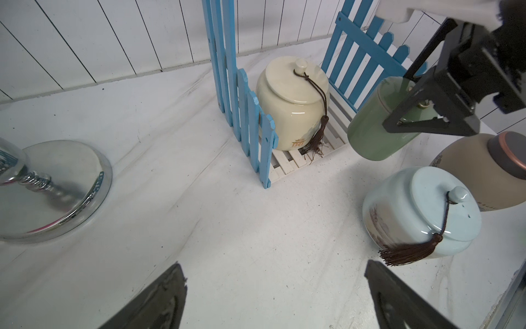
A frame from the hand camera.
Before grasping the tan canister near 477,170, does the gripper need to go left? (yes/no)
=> No
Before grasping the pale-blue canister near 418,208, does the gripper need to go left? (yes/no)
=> No
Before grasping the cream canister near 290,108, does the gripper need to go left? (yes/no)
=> No
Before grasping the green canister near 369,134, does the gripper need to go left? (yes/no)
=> No
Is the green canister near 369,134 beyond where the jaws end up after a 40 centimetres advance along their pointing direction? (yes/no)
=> No
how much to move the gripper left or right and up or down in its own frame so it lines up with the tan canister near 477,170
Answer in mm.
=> Right by 319 millimetres and down by 48 millimetres
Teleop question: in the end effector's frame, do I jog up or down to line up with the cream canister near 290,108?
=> Up
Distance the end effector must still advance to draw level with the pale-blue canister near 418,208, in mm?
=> 123 millimetres
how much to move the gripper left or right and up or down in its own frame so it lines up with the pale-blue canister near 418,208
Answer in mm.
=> Right by 187 millimetres and down by 64 millimetres
